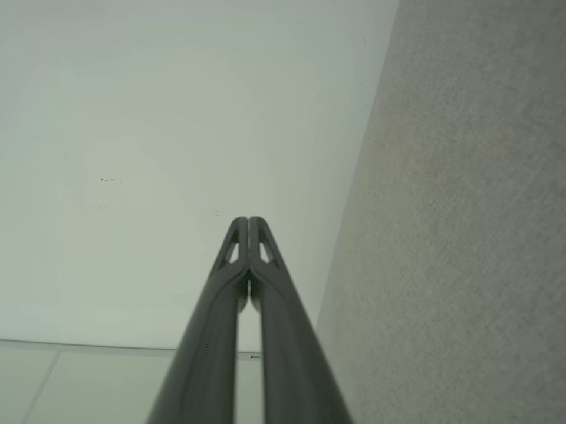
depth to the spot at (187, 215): 69 cm
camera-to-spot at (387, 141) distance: 31 cm
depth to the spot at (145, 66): 49 cm
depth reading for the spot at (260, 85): 53 cm
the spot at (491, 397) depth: 18 cm
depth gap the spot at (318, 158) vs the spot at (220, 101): 9 cm
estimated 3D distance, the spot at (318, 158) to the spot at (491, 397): 51 cm
